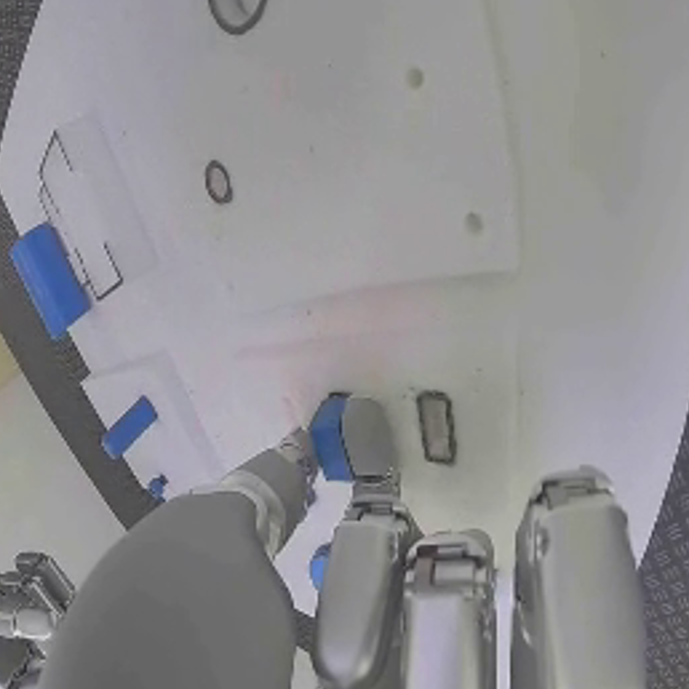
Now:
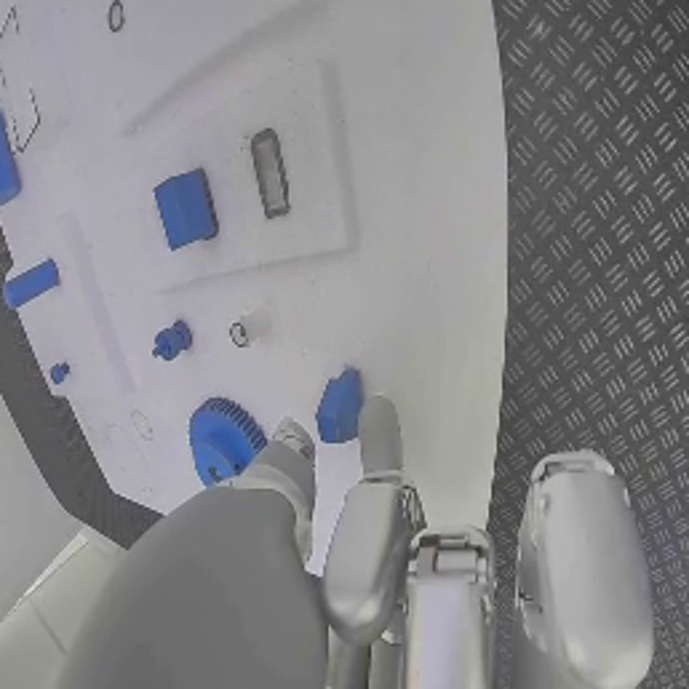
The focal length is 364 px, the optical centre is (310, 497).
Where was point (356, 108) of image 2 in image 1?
[544, 396]
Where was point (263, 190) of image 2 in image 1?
[428, 437]
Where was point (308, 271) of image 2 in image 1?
[464, 501]
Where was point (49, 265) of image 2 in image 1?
[144, 404]
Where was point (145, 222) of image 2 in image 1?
[271, 403]
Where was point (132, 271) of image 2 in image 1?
[251, 433]
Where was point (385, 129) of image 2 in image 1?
[569, 422]
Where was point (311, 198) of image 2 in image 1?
[481, 459]
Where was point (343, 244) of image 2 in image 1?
[506, 500]
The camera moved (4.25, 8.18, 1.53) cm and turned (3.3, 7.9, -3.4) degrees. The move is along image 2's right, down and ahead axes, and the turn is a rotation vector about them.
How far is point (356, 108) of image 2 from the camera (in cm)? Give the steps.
Same point in image 1: (544, 396)
Lens distortion: too large to triangulate
Depth by eye ≈ 8.8 cm
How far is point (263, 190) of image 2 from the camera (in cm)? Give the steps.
Same point in image 1: (428, 437)
Lens distortion: too large to triangulate
Depth by eye ≈ 11.5 cm
